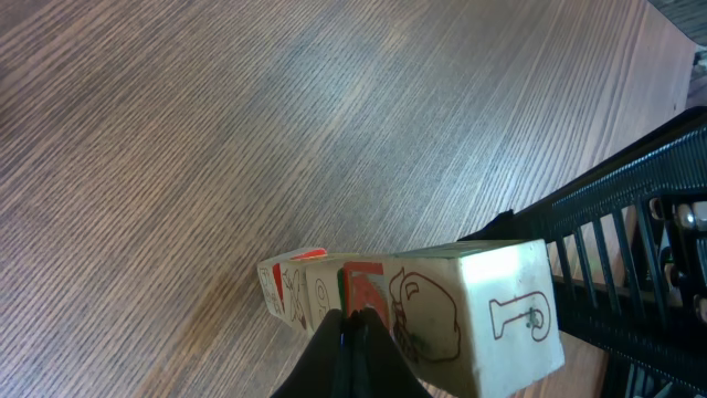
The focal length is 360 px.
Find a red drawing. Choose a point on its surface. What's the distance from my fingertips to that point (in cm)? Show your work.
Where the fingertips would meet: at (350, 327), depth ≈ 9.5 cm
Red drawing: at (425, 327), depth ≈ 8.5 cm
Forward = object depth − fingertip depth = 8.5 − 9.5 = -1.0 cm
Right of the fingertips ≈ 1.8 cm
Down from the fingertips ≈ -0.3 cm
Distance = √(forward² + right² + down²) = √((-1.0)² + 1.8² + (-0.3)²) = 2.1 cm
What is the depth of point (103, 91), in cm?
17.6
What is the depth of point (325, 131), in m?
0.232
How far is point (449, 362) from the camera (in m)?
0.080
